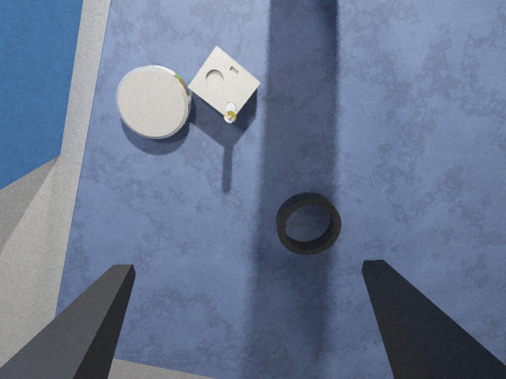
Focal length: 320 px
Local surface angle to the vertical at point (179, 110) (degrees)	89
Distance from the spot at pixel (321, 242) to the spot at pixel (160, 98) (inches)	12.1
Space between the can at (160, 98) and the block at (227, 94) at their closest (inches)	0.3
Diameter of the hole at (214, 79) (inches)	0.8
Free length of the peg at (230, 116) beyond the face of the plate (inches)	2.6
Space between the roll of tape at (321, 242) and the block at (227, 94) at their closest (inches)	5.9
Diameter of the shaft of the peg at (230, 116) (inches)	0.5
